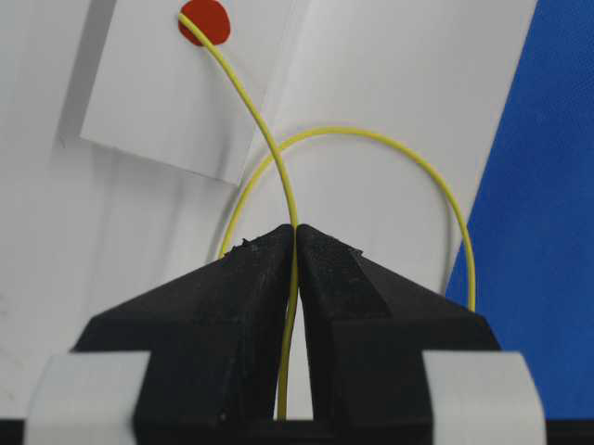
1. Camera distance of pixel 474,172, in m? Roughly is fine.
0.22 meters
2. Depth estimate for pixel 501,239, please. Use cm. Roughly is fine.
23 centimeters
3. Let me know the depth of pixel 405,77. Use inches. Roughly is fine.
8 inches
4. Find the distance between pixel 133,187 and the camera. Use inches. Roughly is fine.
8 inches
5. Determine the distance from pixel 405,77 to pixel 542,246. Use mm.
89 millimeters
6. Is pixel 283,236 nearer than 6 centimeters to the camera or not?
nope
